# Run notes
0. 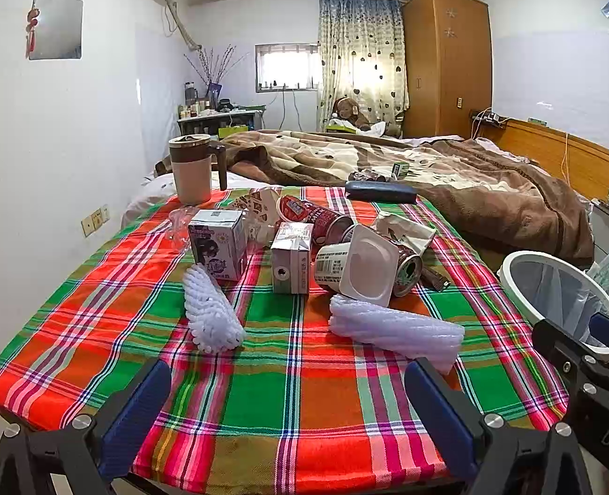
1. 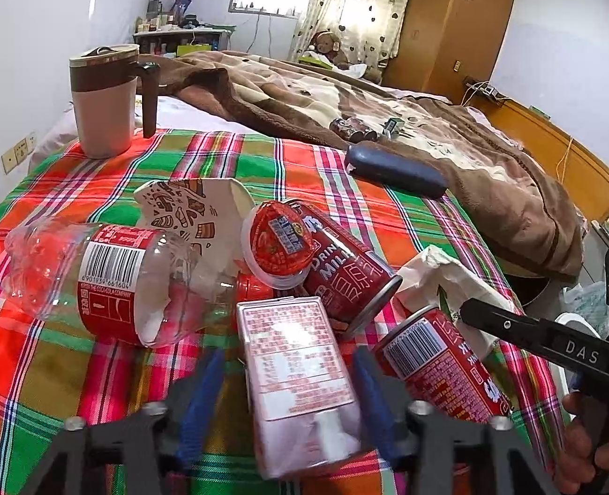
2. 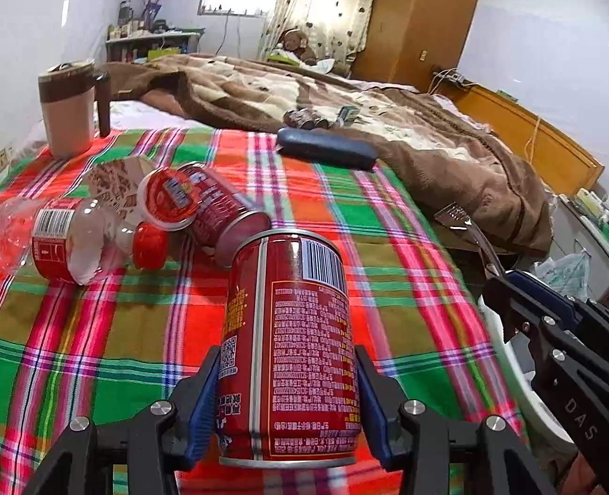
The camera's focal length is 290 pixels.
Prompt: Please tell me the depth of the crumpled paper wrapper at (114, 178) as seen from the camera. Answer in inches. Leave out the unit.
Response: 7.6

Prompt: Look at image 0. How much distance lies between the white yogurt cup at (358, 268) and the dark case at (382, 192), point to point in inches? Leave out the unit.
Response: 13.9

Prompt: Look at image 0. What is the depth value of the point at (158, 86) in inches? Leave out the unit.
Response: 72.0

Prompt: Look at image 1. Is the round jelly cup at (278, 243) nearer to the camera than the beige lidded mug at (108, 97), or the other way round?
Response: round jelly cup

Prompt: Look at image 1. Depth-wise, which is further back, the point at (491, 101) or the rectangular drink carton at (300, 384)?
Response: point at (491, 101)

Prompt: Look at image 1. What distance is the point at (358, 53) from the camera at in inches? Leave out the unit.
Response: 85.0

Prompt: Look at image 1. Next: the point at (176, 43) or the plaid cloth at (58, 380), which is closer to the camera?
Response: plaid cloth at (58, 380)

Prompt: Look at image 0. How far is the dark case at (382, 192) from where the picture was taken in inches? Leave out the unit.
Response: 21.8

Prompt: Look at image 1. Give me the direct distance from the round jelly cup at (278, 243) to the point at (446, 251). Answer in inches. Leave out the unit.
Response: 8.1

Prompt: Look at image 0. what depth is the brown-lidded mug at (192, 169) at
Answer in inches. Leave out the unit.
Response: 20.5

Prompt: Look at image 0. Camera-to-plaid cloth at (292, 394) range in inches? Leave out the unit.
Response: 7.2

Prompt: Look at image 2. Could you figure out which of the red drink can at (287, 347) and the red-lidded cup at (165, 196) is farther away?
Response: red-lidded cup

